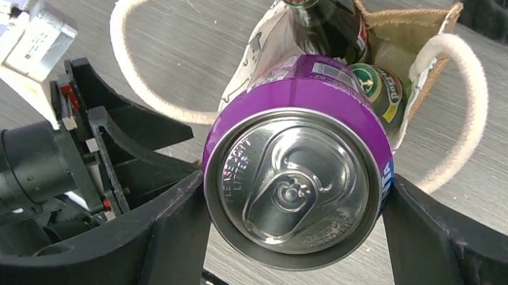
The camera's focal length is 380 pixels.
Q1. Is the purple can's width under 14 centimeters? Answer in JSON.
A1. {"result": true}

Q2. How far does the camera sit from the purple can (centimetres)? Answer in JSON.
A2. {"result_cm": 11.2}

